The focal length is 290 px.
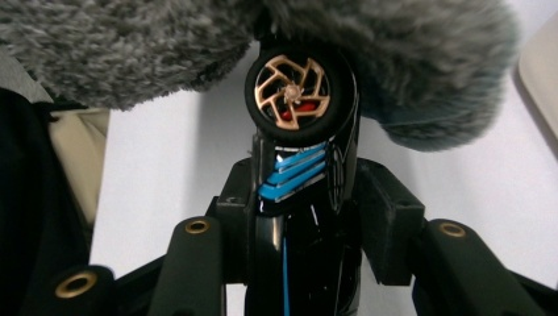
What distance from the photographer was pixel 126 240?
15.2 cm

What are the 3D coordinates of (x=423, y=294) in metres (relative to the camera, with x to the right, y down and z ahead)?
(0.033, 0.031, 0.064)

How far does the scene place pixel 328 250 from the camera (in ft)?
0.240

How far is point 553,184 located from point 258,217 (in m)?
0.200

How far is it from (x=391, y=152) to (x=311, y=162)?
0.410 ft

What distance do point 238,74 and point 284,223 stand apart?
0.147 m

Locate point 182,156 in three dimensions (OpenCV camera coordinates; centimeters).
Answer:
(-5.8, -0.1, 17.1)

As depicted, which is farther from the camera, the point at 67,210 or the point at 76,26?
the point at 67,210

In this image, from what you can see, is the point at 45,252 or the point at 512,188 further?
the point at 45,252

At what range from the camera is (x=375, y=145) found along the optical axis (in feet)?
0.588

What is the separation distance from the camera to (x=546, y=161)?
0.179 m

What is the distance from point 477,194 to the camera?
17.0cm

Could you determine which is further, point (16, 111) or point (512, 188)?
point (16, 111)

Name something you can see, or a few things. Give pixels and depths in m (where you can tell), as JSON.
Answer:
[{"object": "black toy car", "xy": [299, 198], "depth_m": 0.071}, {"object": "cloth", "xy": [395, 65]}]

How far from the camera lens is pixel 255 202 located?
73 millimetres

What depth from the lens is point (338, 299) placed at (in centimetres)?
7.8

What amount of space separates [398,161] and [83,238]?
0.843ft

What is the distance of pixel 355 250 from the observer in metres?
0.082
